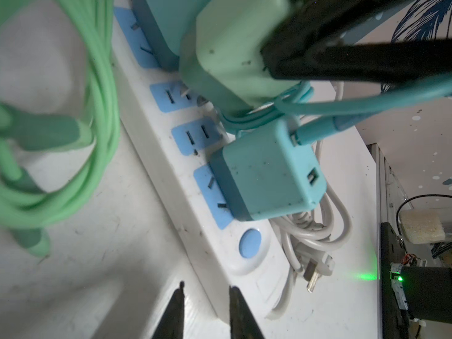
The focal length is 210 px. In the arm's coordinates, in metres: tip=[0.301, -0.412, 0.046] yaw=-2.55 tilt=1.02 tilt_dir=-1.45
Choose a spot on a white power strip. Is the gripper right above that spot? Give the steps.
White power strip: at (173, 153)
Spot straight below the gripper: (175, 291)
Offset right in the picture ≈ -0.021 m
Offset up in the picture ≈ 0.061 m
Picture right, in the arm's axes = (cos(yaw), sin(yaw)) = (cos(-2.55), sin(-2.55)) = (-0.830, -0.558)
Picture up, in the arm's axes = (-sin(yaw), cos(yaw)) = (0.558, -0.830)
Move = offset right · picture right + offset up · picture up = -0.021 · (-0.830, -0.558) + 0.061 · (0.558, -0.830) = (0.051, -0.039) m
Goal = tip + move = (0.301, -0.412) + (0.051, -0.039) = (0.352, -0.451) m
Length of the move = √(0.051² + (-0.039)²) = 0.064 m
Lined up (within 0.02 m)? 0.064 ≥ 0.02, so no
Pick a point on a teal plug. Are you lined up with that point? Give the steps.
Teal plug: at (267, 173)
Spot straight below the gripper: (175, 291)
Offset right in the picture ≈ 0.011 m
Offset up in the picture ≈ 0.048 m
Picture right, in the arm's axes = (cos(yaw), sin(yaw)) = (cos(-2.55), sin(-2.55)) = (-0.830, -0.558)
Picture up, in the arm's axes = (-sin(yaw), cos(yaw)) = (0.558, -0.830)
Move = offset right · picture right + offset up · picture up = 0.011 · (-0.830, -0.558) + 0.048 · (0.558, -0.830) = (0.018, -0.046) m
Goal = tip + move = (0.301, -0.412) + (0.018, -0.046) = (0.319, -0.458) m
Length of the move = √(0.018² + (-0.046)²) = 0.049 m
Lined up (within 0.02 m)? 0.049 ≥ 0.02, so no
